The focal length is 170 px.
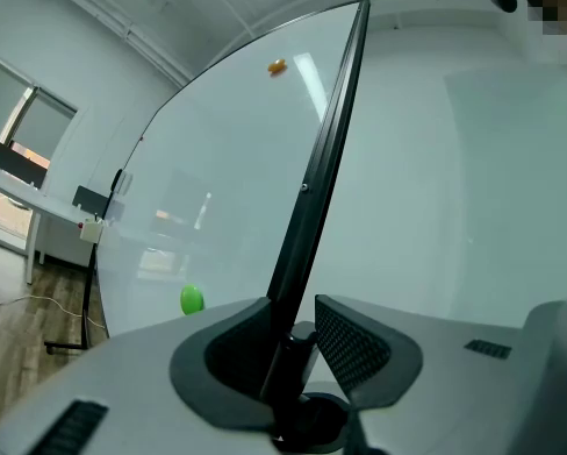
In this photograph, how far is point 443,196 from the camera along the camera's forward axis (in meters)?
0.508

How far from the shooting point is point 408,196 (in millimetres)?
574

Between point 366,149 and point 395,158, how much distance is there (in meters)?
0.132

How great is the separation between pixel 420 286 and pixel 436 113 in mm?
766

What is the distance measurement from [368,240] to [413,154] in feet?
1.348

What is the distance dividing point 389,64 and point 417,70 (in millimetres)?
176

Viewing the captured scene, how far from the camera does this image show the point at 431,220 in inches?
20.39

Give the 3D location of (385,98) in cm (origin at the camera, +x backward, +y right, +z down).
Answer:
(-68.1, 51.9, -65.4)

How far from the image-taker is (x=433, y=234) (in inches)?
19.94

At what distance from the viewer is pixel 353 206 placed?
66.3cm

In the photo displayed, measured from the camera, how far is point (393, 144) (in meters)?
0.629

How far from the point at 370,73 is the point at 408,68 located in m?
0.237

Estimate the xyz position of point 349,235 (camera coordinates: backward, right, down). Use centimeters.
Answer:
(-65.3, 25.3, 3.3)

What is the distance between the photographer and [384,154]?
2.105 feet

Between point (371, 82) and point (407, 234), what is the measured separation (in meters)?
0.868

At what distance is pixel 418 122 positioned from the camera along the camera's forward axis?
1.923ft

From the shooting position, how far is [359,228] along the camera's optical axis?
2.094ft

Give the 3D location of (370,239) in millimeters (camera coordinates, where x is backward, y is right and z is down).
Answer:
(-614, 322, 47)
